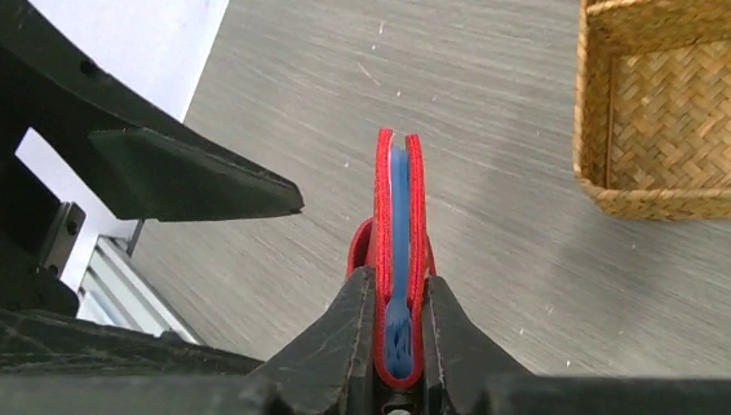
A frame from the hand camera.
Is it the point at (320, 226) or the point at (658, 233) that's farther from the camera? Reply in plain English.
Looks like the point at (320, 226).
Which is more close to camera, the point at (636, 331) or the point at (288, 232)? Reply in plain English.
The point at (636, 331), by the look of it.
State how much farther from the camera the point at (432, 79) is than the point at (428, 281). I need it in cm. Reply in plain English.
The gap is 29.5cm.
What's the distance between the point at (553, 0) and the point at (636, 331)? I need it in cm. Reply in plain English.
Roughly 22.2cm in a straight line.
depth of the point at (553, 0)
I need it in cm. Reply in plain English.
Roughly 37.0cm from the viewpoint.
